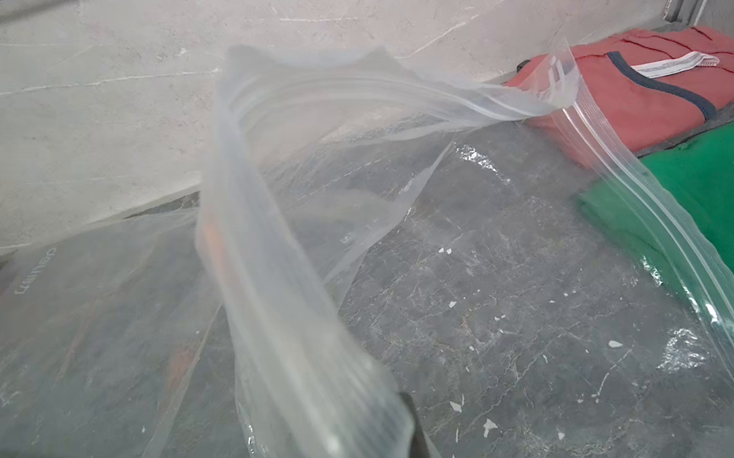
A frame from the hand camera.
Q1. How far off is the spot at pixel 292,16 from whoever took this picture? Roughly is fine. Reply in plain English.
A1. The distance between the lens and the spot at pixel 292,16 is 412 mm.

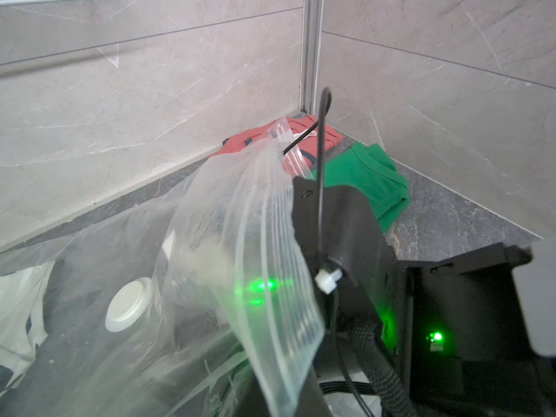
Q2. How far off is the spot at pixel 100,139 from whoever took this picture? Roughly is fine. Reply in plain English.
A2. The distance between the lens and the spot at pixel 100,139 is 431 mm.

